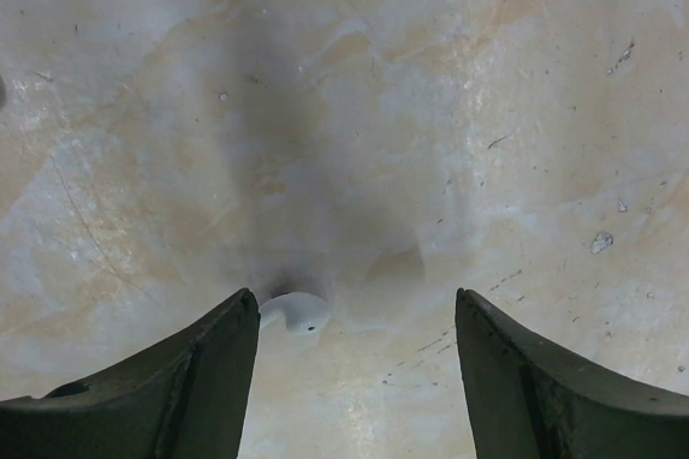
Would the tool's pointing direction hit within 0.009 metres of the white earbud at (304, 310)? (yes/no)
no
